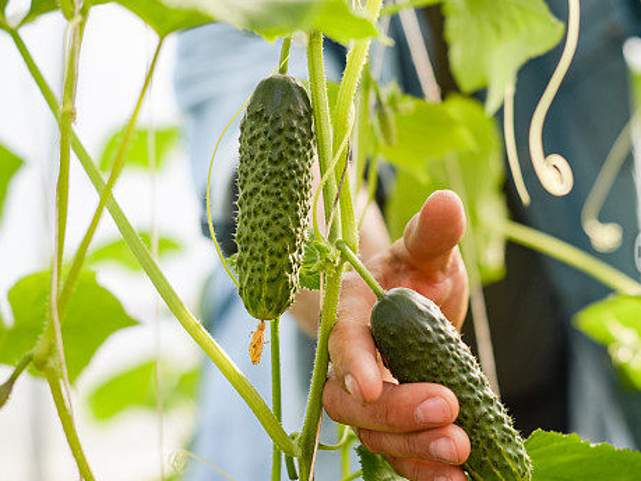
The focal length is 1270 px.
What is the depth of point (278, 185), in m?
0.528
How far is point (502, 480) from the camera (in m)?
0.540
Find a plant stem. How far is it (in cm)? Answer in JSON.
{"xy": [161, 278], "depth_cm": 57.1}
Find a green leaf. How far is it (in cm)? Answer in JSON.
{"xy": [203, 4], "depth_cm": 43.1}
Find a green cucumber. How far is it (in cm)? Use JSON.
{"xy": [274, 195], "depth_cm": 52.7}
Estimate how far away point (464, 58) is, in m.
0.795
